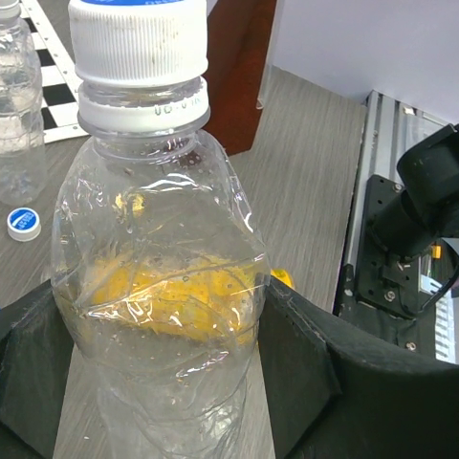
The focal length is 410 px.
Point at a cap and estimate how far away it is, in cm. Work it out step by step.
Position in the image: (23, 219)
Edge pixels: (23, 207), (23, 241)
Size in the image = 241 - 207 = 34 px
Real size ≈ 3.2 cm
Distance from the camera = focal length · real size / size in the image = 410 · 3.2 / 34 = 38.6 cm
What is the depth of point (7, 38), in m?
0.281
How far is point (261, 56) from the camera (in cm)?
41.6
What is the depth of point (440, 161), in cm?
38.0
